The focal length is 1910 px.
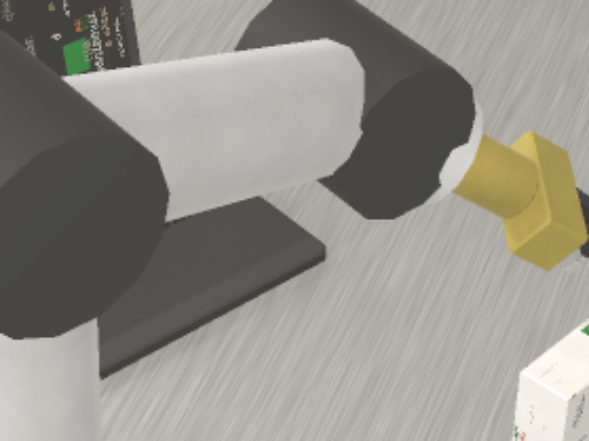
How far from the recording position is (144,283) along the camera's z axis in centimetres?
140.1

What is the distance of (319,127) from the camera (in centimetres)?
100.8

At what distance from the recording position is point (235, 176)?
943 millimetres

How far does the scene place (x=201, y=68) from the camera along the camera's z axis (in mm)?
946

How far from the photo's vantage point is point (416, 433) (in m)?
1.298

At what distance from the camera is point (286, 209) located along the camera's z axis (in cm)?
148.9
